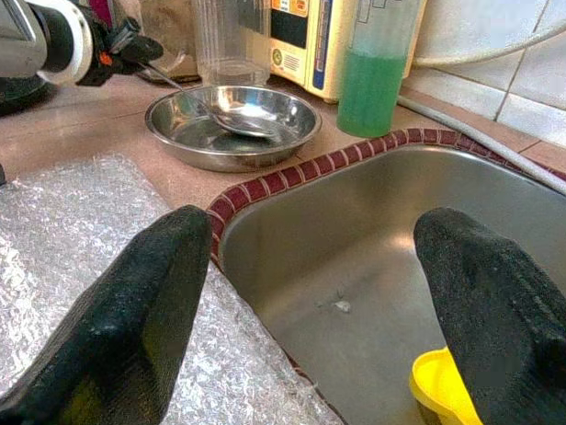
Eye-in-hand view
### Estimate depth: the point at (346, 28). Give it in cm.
35.9 cm

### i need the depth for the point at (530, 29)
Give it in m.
0.388 m

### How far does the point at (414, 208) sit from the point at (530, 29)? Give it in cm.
22.5 cm

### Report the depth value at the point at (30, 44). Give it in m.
0.250 m

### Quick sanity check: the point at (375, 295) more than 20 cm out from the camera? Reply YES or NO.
YES

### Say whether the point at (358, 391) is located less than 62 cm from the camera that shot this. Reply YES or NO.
YES

